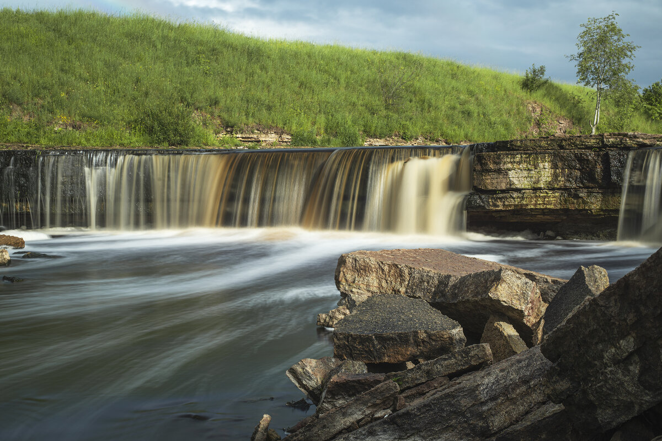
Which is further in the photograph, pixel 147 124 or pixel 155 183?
pixel 147 124

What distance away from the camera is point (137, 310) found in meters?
5.48

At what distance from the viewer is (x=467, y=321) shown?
3826 millimetres

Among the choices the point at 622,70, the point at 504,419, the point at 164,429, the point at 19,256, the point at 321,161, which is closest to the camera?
the point at 504,419

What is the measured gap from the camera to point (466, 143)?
27.4m

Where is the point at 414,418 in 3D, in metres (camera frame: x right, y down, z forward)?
(0.36, 0.85, 2.17)

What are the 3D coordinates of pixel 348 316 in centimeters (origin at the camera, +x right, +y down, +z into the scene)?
(13, 70, 370)

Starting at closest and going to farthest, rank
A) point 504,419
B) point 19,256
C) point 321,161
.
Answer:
point 504,419
point 19,256
point 321,161

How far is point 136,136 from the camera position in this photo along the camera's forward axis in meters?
20.0

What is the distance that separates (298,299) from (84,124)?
1825 cm

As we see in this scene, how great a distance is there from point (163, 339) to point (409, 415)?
115 inches

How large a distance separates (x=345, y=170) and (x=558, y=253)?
17.7 feet

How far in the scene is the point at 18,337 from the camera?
4617 millimetres

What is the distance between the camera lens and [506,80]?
35438 millimetres

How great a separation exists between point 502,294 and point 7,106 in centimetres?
2289

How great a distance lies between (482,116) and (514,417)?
30.3m

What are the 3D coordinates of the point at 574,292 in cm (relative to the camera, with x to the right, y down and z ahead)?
(158, 47, 327)

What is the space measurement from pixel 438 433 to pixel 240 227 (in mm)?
11367

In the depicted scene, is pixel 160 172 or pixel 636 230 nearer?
pixel 636 230

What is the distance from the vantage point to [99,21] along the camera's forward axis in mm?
29062

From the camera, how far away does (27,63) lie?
23391 millimetres

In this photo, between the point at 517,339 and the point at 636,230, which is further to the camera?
the point at 636,230

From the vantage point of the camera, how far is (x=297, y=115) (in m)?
25.5
